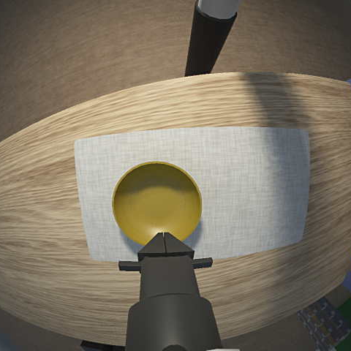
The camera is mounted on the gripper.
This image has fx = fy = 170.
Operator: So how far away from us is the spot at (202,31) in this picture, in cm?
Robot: About 28.1 cm
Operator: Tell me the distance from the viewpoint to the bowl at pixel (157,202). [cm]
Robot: About 28.0 cm
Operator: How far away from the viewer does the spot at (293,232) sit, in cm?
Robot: About 30.0 cm
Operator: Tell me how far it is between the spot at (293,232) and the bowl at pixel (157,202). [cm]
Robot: About 29.9 cm
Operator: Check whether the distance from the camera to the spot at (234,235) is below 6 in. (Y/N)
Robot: N
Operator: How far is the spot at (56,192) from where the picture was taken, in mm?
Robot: About 278 mm
